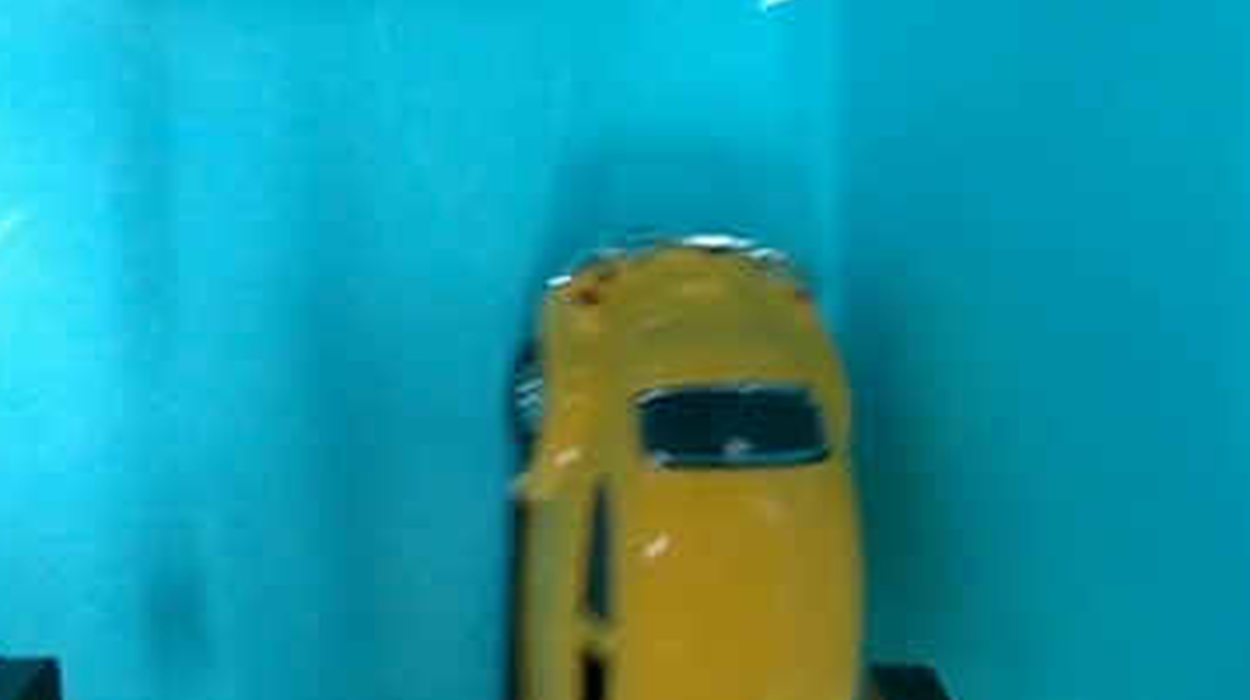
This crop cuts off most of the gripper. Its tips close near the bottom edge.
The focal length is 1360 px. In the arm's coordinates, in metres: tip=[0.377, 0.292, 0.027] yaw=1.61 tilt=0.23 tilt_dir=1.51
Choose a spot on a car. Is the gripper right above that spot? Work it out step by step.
Car: pixel (691, 673)
Going straight down, the gripper lands at: (426, 572)
Error right in the image ≈ 0.029 m
Error up in the image ≈ -0.002 m
Image right, in the arm's axes = (cos(yaw), sin(yaw)) = (cos(1.61), sin(1.61)) = (-0.039, 0.999)
Image up, in the arm's axes = (-sin(yaw), cos(yaw)) = (-0.999, -0.039)
Move = error right × image right + error up × image up = 0.029 × (-0.039, 0.999) + (-0.002) × (-0.999, -0.039) = (0.001, 0.029) m
Target = tip + move = (0.377, 0.292) + (0.001, 0.029) = (0.378, 0.321) m
Length of the move = √(0.001² + 0.029²) = 0.029 m
Lined up (within 0.02 m)? 0.029 ≥ 0.02, so no
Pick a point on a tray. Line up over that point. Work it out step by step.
Tray: pixel (1104, 22)
Going straight down, the gripper lands at: (426, 572)
Error right in the image ≈ 0.069 m
Error up in the image ≈ 0.079 m
Image right, in the arm's axes = (cos(yaw), sin(yaw)) = (cos(1.61), sin(1.61)) = (-0.039, 0.999)
Image up, in the arm's axes = (-sin(yaw), cos(yaw)) = (-0.999, -0.039)
Move = error right × image right + error up × image up = 0.069 × (-0.039, 0.999) + 0.079 × (-0.999, -0.039) = (-0.082, 0.066) m
Target = tip + move = (0.377, 0.292) + (-0.082, 0.066) = (0.295, 0.358) m
Length of the move = √((-0.082)² + 0.066²) = 0.105 m
Lined up before the move (within 0.02 m)? 0.105 ≥ 0.02, so no
